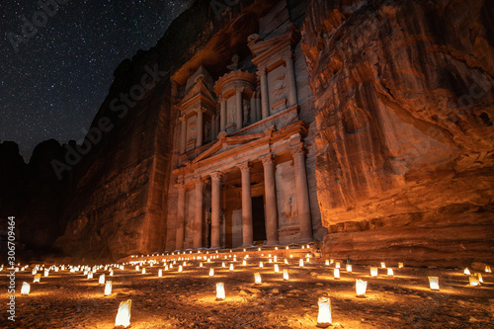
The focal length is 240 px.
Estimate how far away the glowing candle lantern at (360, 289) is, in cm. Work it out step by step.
Edges: (361, 279), (359, 297)
Real span ≈ 22.8 cm
Apparent span = √((361 - 359)² + (297 - 279)²) = 18 px
Distance = focal length × real span / apparent span = 240 × 22.8 / 18 = 304.0 cm
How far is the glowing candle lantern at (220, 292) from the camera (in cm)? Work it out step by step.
Edges: (220, 282), (220, 300)
Real span ≈ 22.8 cm
Apparent span = 300 - 282 = 18 px
Distance = focal length × real span / apparent span = 240 × 22.8 / 18 = 304.0 cm
